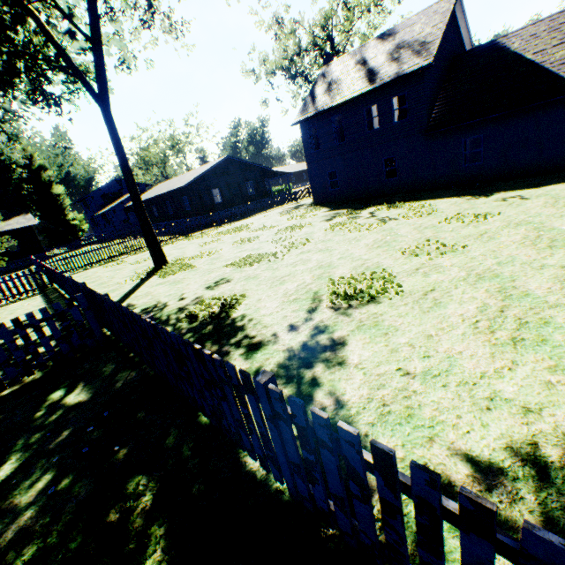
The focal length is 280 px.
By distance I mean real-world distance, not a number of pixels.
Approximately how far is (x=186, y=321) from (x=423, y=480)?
6.26 metres

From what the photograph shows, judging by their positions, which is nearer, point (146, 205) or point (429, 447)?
point (429, 447)

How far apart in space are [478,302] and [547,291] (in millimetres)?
1029

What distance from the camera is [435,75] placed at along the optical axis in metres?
17.8

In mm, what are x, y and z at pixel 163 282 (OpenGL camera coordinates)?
(-4610, -17, -10969)

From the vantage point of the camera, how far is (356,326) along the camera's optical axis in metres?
4.90

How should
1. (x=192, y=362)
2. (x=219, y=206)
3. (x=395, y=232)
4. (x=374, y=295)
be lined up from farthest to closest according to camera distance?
(x=219, y=206) → (x=395, y=232) → (x=374, y=295) → (x=192, y=362)

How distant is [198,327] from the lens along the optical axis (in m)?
6.31

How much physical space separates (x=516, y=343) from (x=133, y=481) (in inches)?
190

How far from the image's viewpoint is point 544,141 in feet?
47.3

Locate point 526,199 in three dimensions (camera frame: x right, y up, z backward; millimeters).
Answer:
(8924, 3018, -10328)

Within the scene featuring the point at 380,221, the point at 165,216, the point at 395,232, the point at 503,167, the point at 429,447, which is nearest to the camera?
the point at 429,447

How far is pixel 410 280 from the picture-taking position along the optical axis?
6.14 metres

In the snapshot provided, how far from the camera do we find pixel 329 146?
22859 mm

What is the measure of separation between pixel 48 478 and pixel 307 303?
4.77 meters

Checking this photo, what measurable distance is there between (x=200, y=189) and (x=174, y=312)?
87.0 ft

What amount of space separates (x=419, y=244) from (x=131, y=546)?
8.49 metres

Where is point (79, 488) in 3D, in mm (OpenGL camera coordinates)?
(-2206, -2245, -3076)

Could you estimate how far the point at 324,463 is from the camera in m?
1.82

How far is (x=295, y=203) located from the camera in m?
32.3

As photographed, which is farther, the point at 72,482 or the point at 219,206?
the point at 219,206

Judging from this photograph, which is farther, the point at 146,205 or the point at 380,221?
the point at 146,205

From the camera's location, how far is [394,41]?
65.4ft
